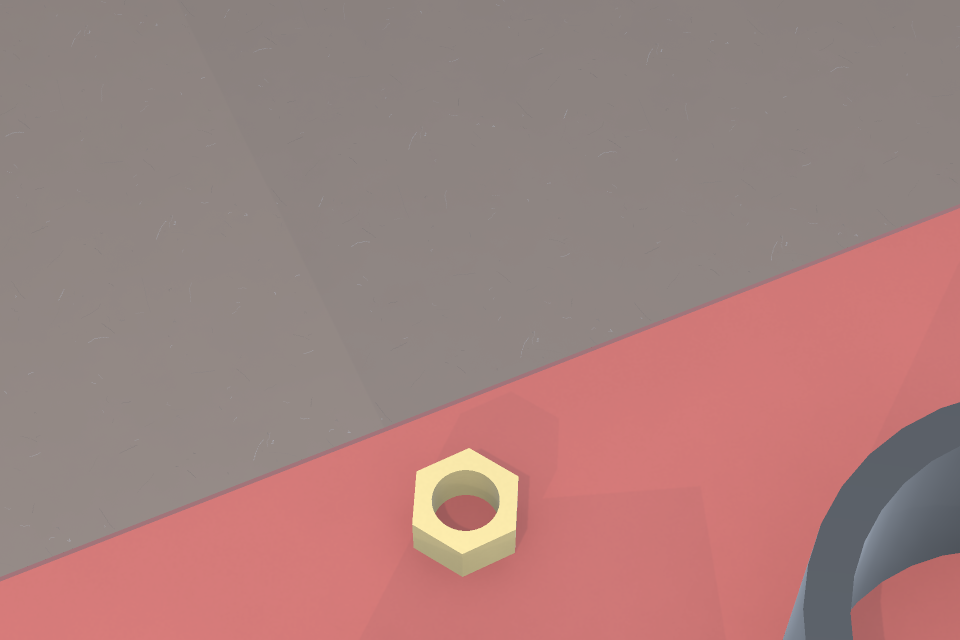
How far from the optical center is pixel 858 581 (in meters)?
0.352

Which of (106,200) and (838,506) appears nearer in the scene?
(838,506)

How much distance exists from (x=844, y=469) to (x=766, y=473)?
15mm

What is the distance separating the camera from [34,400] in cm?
140.6

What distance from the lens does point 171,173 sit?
4.965 feet

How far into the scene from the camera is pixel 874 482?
0.327 metres

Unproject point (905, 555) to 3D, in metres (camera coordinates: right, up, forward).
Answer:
(0.079, -0.044, 0.364)

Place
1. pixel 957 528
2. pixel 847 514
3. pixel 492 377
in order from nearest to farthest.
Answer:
pixel 847 514 → pixel 957 528 → pixel 492 377

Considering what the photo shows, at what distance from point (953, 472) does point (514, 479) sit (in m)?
0.081

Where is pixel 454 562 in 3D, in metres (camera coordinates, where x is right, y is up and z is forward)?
(-0.005, -0.045, 0.367)

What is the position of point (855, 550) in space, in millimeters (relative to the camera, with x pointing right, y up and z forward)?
(61, -38, 320)

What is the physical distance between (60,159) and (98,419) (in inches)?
9.31

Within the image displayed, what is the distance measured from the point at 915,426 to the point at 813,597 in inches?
1.47

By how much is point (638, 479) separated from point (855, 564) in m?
0.070

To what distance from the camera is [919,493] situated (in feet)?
1.113

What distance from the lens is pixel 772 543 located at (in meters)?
0.374

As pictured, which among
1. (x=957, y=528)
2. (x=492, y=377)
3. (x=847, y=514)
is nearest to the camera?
(x=847, y=514)

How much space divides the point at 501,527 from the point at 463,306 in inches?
42.74

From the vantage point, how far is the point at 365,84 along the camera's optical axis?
156.0 centimetres

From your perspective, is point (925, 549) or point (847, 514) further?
point (925, 549)

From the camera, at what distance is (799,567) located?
1.218ft

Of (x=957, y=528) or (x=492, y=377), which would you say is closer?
(x=957, y=528)

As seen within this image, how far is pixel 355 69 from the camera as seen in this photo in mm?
1569
